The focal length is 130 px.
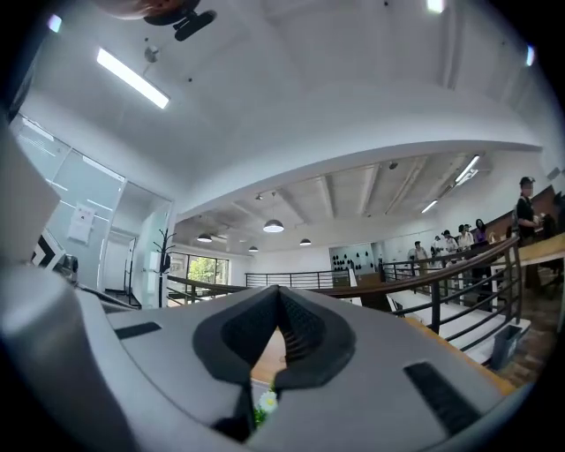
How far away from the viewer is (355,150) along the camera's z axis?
3.843 feet

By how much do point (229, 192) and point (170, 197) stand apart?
155.4 cm

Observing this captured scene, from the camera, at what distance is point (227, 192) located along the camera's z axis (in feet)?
5.962

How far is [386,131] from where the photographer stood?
3.506 feet

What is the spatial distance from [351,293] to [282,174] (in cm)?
138.0

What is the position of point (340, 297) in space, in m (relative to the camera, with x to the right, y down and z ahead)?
(0.468, 0.590, 0.943)

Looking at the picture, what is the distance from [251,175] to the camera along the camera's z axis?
1.706 m

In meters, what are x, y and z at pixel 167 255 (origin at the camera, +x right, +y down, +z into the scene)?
(-1.895, 0.533, 1.785)

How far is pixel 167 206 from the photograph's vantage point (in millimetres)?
2203

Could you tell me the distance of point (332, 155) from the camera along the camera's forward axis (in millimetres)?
1267

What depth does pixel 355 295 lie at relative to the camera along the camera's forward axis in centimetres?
89.3

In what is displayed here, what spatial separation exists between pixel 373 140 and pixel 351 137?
243 millimetres

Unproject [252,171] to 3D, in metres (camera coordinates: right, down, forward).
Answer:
(-0.404, -0.701, 1.723)

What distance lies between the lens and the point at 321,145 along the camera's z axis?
136.6 centimetres

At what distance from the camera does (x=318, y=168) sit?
55.29 inches

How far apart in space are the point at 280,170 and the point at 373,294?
1520mm
